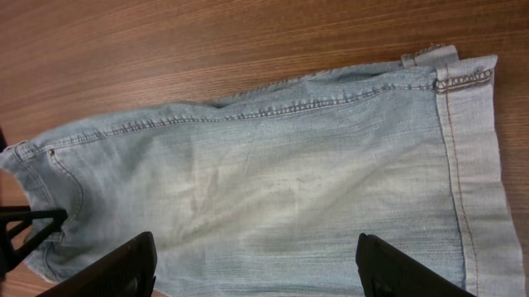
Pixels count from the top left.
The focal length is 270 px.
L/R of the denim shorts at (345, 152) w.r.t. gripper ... right
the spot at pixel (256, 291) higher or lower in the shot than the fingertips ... lower
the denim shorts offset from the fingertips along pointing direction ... 14.8cm
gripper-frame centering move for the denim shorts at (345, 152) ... 7.5cm to the right, 3.4cm down
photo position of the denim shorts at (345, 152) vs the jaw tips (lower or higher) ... higher
